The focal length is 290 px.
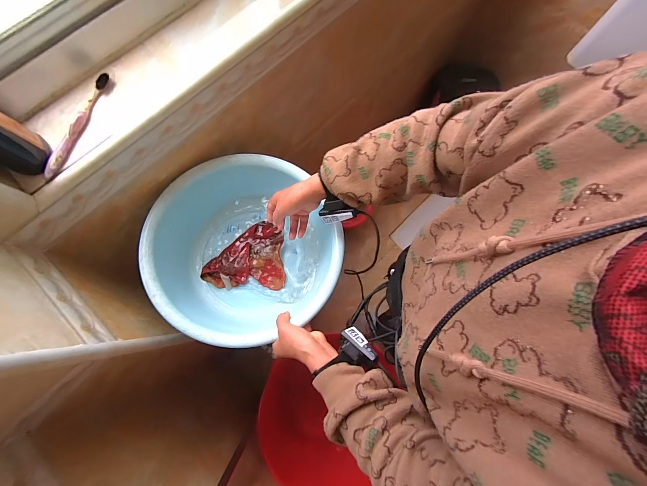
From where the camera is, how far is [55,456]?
16.26 inches

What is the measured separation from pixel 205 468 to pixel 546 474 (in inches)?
28.31

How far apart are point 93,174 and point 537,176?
57.5cm

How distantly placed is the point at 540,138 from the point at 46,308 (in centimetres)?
59.8

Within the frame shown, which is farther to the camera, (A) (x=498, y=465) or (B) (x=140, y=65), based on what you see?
(B) (x=140, y=65)

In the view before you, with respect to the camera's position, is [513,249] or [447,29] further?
[447,29]

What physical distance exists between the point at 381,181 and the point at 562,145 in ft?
0.772

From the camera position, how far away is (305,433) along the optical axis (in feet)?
3.340

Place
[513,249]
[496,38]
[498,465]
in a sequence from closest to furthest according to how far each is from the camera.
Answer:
[498,465] < [513,249] < [496,38]

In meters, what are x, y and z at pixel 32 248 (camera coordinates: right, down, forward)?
(-0.457, 0.009, 0.454)

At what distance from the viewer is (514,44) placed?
1.106 meters

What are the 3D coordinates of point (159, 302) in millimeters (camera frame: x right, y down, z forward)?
(-285, 104, 501)

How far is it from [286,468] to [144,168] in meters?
0.883

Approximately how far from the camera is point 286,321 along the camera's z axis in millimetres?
507

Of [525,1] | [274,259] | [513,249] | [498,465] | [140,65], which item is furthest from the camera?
[525,1]

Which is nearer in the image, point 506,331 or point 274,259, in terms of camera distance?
point 506,331

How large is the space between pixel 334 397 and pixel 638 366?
356 millimetres

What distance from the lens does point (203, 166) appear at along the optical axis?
0.583 m

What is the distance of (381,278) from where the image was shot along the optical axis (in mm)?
1371

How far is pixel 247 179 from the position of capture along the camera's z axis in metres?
0.707

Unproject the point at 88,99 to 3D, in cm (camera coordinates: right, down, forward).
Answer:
(-36.1, -22.1, 44.5)

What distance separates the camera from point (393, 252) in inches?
54.61

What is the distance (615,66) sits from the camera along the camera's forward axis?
22.2 centimetres
